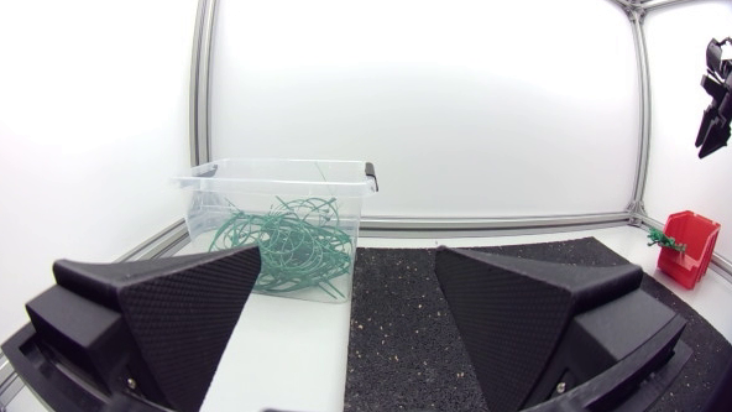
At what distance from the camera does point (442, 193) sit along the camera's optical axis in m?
0.640

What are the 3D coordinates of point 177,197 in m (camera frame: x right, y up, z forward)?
(-0.406, 0.010, 0.509)

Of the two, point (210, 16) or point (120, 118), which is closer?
point (120, 118)

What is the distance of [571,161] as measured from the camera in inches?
24.54

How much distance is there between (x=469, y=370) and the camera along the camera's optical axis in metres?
0.241

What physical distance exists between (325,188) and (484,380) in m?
0.255

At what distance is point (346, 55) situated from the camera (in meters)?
0.540

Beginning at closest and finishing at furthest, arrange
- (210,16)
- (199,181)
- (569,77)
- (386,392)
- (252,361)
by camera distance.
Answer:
(386,392), (252,361), (199,181), (210,16), (569,77)

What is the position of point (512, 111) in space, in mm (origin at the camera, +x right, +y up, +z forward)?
(358, 216, 584)

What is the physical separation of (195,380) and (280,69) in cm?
61.4

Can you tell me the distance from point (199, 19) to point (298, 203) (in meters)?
0.539

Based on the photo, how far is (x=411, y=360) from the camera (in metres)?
0.262

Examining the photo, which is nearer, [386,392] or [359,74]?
[386,392]

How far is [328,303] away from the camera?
0.374m

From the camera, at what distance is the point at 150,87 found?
0.369 m

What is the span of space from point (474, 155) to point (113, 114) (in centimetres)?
72.9

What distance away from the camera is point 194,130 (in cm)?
53.6

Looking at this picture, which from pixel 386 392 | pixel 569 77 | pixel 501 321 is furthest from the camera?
pixel 569 77

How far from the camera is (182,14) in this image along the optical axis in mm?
398

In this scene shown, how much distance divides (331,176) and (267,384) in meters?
0.344

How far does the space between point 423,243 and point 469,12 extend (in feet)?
1.773

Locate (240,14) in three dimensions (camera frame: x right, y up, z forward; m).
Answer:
(-0.292, 0.446, 0.497)
